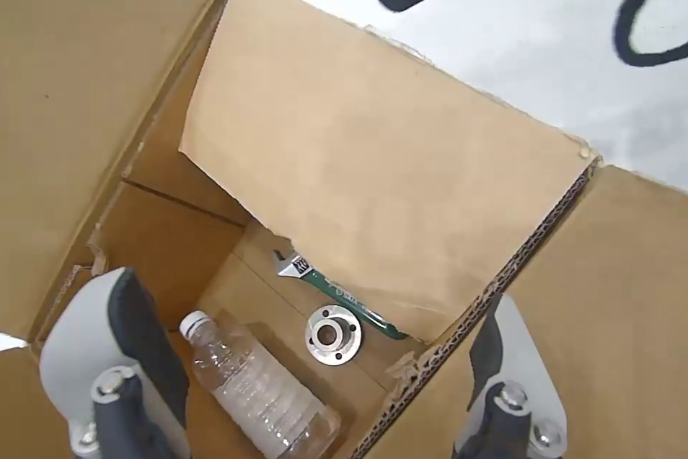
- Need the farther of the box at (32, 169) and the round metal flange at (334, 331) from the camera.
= round metal flange
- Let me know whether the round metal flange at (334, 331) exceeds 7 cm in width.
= No
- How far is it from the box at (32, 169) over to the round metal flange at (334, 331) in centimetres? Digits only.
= 26.5
